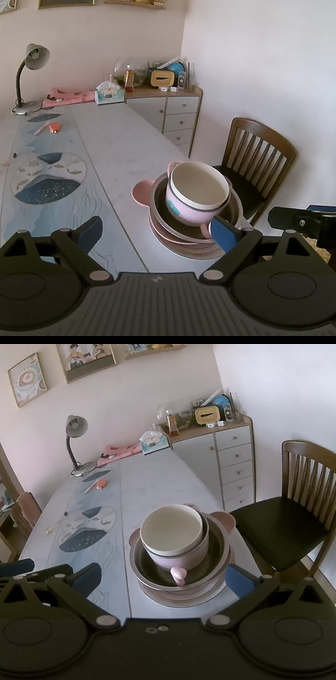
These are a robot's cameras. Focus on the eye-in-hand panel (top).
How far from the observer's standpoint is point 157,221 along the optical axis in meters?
0.36

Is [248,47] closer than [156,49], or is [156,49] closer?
[248,47]

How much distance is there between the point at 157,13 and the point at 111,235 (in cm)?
154.3

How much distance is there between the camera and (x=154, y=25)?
120.1 cm

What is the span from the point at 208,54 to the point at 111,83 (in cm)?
74.0

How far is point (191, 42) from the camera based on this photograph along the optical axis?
131.7 centimetres

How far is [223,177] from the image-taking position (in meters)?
0.38

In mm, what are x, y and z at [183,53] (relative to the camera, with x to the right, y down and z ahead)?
(142, -965, 1434)

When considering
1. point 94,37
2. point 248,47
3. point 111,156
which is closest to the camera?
point 111,156

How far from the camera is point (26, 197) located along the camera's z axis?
0.41 metres

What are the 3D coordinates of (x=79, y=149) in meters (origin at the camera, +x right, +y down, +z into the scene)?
(-0.307, -0.066, 0.623)

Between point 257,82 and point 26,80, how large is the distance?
1478 millimetres

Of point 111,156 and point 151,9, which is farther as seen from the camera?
point 151,9

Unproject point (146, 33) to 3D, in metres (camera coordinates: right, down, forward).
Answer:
(-0.148, -1.025, 1.216)

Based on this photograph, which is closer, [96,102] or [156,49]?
[96,102]

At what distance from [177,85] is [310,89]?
3.196ft

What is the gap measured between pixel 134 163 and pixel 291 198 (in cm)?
93.0

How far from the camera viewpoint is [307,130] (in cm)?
80.0

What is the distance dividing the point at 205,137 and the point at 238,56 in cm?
68.8

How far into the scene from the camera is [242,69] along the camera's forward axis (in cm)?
104.5

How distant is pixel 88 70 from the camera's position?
45.93 inches

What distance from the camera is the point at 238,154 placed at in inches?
46.64

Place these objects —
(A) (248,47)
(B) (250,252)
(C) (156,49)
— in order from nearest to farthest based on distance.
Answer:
(B) (250,252) < (A) (248,47) < (C) (156,49)
